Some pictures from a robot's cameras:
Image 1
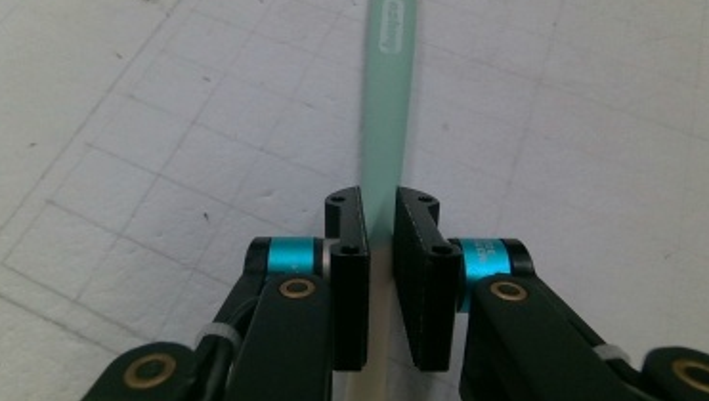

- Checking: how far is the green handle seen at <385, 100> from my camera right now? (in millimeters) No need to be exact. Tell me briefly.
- Close to 132 millimetres.
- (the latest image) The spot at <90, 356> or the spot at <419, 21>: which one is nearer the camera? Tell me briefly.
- Should be the spot at <90, 356>.
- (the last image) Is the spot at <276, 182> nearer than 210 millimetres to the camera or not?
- Yep.
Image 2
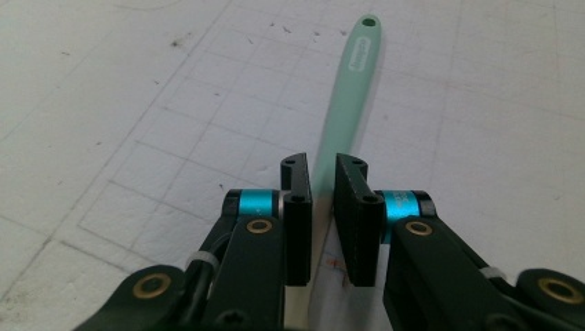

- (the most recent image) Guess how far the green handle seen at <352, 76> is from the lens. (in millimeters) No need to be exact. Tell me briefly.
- Somewhere near 141 millimetres.
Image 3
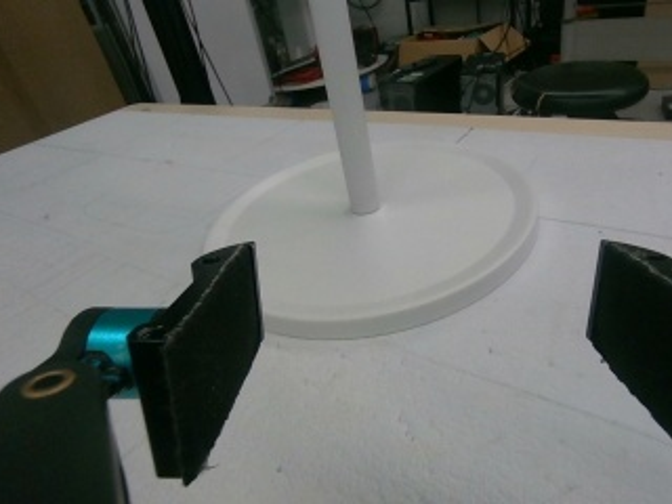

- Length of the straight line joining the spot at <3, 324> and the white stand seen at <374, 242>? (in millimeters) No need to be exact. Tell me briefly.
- Roughly 225 millimetres.
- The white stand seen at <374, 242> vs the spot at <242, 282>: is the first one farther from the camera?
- Yep.
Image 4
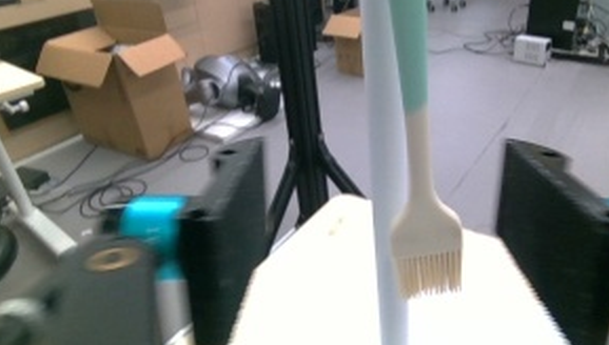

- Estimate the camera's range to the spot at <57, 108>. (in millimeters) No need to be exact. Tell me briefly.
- Roughly 2362 millimetres from the viewpoint.
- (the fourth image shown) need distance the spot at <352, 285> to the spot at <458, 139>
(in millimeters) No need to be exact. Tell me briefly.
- Looks like 1689 millimetres.
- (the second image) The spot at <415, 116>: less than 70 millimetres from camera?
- Nope.
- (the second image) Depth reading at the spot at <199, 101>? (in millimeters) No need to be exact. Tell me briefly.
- 138 millimetres.
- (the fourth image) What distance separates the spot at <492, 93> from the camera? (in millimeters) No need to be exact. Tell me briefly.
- The camera is 2439 millimetres from the spot at <492, 93>.
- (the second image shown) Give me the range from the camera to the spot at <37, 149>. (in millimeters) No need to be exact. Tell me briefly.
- Approximately 127 millimetres.
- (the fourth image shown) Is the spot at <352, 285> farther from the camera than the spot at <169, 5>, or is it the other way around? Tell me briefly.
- Probably the spot at <169, 5>.
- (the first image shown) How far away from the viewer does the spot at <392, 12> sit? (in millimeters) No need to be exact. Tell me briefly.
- Maybe 147 millimetres.
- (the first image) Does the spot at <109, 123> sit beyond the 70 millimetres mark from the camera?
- Yep.
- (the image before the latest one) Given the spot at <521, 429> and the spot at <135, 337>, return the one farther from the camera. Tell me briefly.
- It would be the spot at <521, 429>.
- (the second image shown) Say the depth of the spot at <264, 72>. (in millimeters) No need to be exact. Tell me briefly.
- It's 146 millimetres away.
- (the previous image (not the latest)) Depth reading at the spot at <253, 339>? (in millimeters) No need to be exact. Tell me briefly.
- Approximately 101 millimetres.
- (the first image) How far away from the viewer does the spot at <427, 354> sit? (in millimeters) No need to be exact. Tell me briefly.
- 79 millimetres or so.
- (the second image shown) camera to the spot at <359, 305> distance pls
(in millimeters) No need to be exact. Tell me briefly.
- I'd say 98 millimetres.
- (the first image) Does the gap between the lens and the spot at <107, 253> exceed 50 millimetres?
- Yep.
